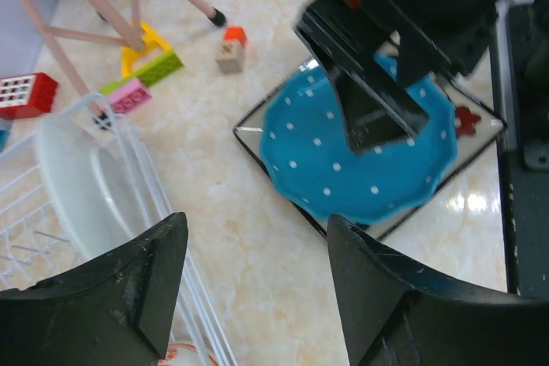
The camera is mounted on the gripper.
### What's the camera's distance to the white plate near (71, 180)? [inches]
9.7

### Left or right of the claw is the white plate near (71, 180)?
left

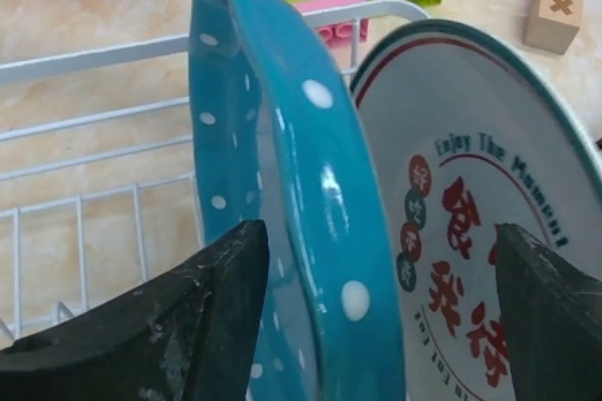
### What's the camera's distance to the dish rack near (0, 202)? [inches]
12.9

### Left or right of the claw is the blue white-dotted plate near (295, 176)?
left

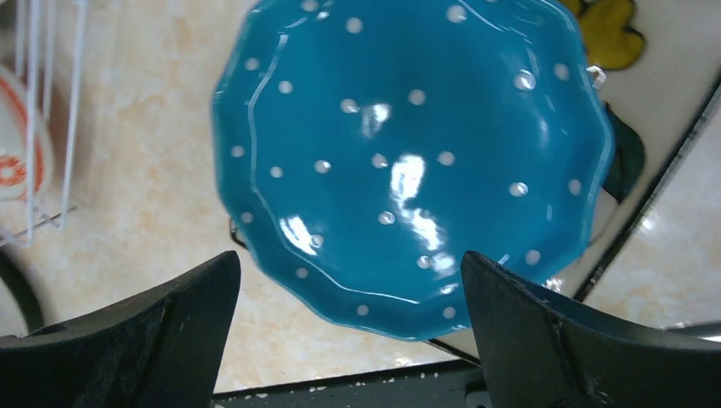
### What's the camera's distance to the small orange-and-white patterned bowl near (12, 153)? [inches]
10.3

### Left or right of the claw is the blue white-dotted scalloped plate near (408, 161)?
right

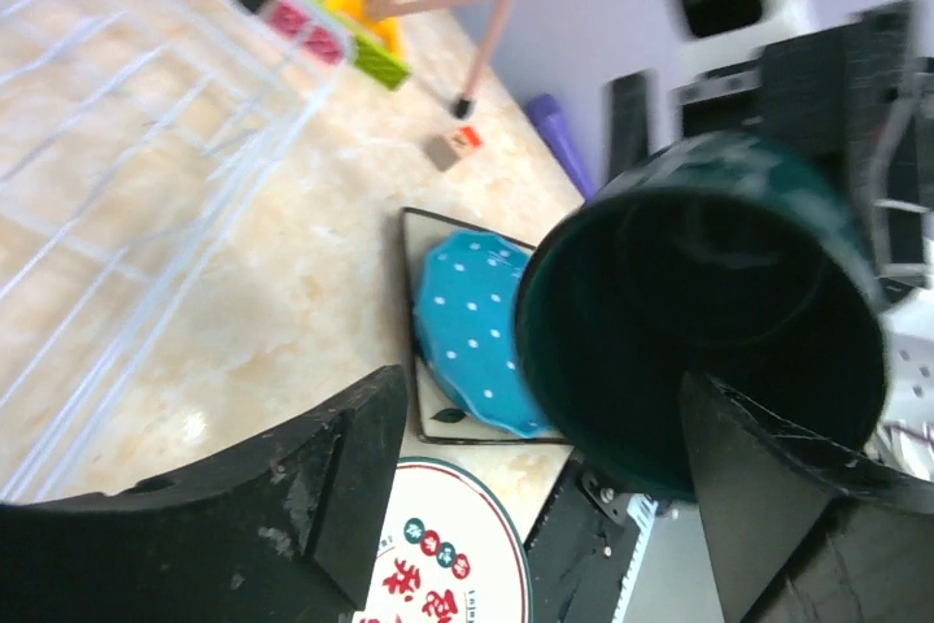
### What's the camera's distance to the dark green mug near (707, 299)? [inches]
7.5

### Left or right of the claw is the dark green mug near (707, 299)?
right

